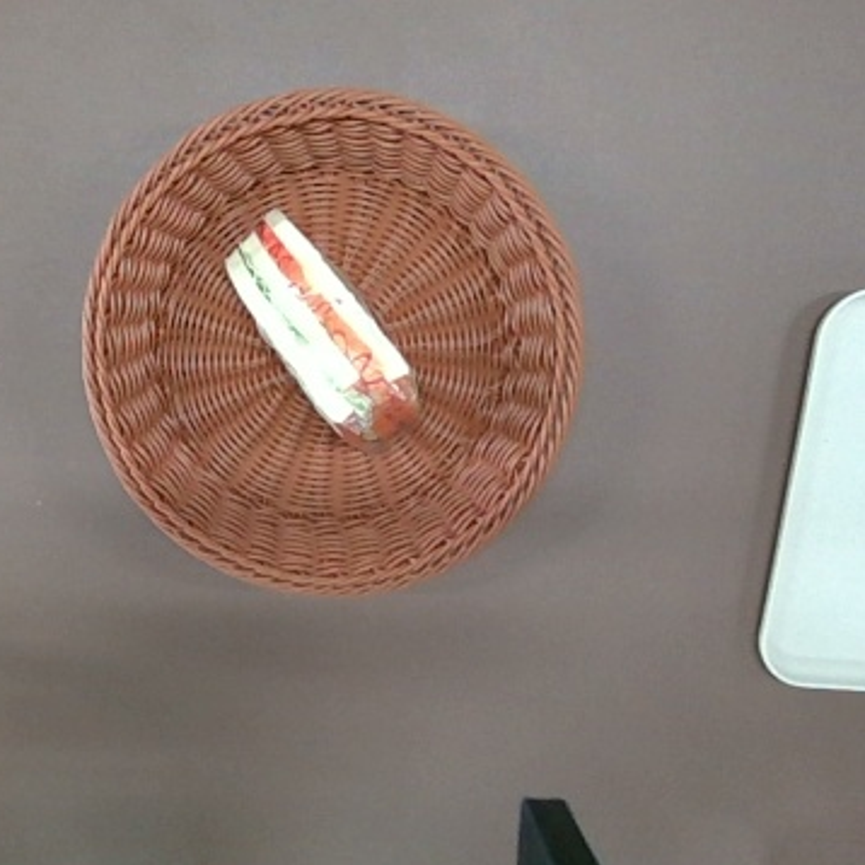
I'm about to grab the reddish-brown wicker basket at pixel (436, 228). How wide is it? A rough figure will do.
29 centimetres.
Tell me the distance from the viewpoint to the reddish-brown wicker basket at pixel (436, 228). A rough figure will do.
57 centimetres.
